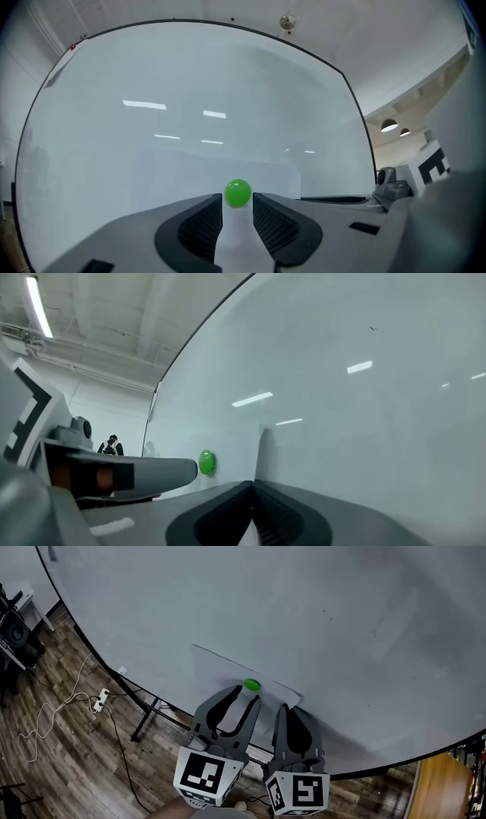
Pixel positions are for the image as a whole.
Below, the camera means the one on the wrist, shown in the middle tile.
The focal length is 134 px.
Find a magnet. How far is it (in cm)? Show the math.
Pixel: (205, 462)
Edge pixels: (207, 449), (207, 476)
Size in pixels = 476 - 449 = 27 px
True size ~ 3.1 cm
Distance = focal length * true size / size in pixels = 134 * 3.1 / 27 = 15.4 cm
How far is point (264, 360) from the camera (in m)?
0.14
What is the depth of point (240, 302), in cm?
22.1
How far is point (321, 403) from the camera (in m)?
0.09
